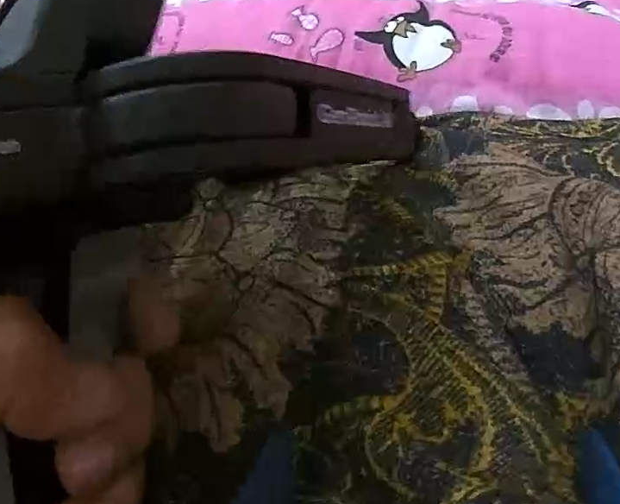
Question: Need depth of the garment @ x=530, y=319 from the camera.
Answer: 4.3 inches

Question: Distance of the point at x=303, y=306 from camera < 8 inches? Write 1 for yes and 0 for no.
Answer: 1

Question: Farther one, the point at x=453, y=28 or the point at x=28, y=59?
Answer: the point at x=453, y=28

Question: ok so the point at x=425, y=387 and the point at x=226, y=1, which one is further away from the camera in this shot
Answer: the point at x=226, y=1

